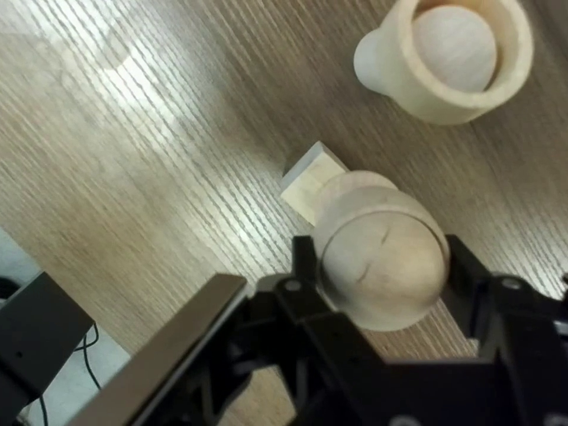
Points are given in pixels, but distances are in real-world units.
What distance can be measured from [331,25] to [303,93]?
0.033 meters

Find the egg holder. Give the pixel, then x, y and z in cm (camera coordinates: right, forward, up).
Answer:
(385,266), at (3.3, 14.1, -1.8)

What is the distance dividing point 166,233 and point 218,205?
0.034 meters

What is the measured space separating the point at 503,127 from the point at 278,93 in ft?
0.384

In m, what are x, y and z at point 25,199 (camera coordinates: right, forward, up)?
(-0.137, 0.239, 0.007)

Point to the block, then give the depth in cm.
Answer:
(312, 183), 20.4 cm

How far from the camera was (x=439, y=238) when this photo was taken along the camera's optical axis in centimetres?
14.9

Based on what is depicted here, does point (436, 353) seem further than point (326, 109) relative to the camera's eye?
Yes

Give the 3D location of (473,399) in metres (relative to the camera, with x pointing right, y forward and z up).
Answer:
(0.037, 0.082, -0.036)

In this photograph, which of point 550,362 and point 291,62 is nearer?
point 550,362

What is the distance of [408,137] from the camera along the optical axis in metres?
0.222

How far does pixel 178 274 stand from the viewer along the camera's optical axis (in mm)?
253

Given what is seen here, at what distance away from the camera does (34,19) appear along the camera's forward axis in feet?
0.688

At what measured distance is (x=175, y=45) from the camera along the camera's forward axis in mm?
211

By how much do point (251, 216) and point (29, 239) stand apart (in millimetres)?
123

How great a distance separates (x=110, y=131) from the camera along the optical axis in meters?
0.226

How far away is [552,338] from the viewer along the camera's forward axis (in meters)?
0.088

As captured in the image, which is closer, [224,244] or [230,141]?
[230,141]

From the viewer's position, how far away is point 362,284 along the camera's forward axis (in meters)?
0.143
